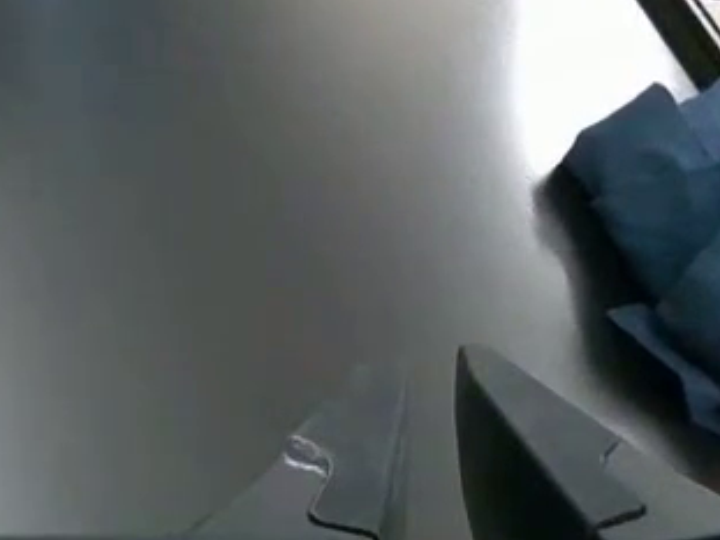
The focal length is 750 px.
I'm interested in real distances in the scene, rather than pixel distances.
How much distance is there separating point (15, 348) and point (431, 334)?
15.4 centimetres

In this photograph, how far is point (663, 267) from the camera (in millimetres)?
334

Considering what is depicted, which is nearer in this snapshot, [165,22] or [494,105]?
[165,22]

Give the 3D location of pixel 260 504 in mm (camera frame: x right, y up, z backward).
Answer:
(-8, -19, -63)

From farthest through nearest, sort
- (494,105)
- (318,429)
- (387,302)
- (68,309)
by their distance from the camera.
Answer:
1. (494,105)
2. (387,302)
3. (68,309)
4. (318,429)

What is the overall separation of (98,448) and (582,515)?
8.39 inches

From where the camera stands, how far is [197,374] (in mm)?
267

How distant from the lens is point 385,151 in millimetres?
350

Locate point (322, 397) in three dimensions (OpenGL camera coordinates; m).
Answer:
(-0.014, -0.047, -0.279)

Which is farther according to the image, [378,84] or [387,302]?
[378,84]

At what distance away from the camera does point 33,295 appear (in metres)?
0.26

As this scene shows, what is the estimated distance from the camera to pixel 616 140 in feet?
1.19

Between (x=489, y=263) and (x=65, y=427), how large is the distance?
0.19 m

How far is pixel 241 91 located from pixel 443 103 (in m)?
0.10

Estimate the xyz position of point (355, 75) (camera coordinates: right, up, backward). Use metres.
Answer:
(-0.002, 0.096, -0.369)

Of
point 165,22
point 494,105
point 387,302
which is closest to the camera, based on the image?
point 387,302

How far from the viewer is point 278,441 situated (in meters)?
0.27

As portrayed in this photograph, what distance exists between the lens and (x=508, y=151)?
0.38 m

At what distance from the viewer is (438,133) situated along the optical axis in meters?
0.37

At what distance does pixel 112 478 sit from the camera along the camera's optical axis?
241 mm

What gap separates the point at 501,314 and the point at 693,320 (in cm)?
8.1

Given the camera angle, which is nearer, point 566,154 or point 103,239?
point 103,239

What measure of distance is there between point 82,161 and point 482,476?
24.8 centimetres
